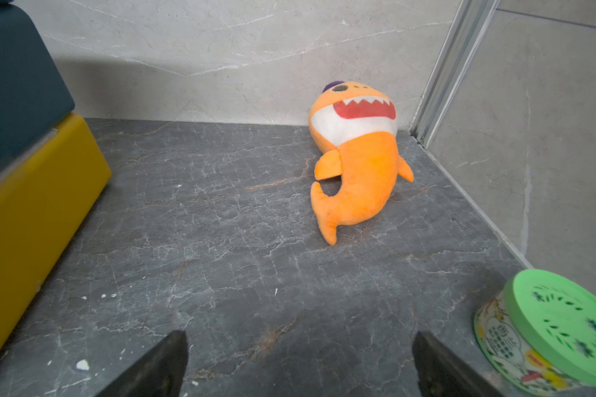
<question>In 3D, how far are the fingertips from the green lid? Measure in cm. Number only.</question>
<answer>18.0</answer>
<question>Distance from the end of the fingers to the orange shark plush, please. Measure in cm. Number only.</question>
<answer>24.9</answer>
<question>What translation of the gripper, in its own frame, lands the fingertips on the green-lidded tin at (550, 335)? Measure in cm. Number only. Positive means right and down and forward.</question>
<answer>[15.0, 4.4, 3.7]</answer>
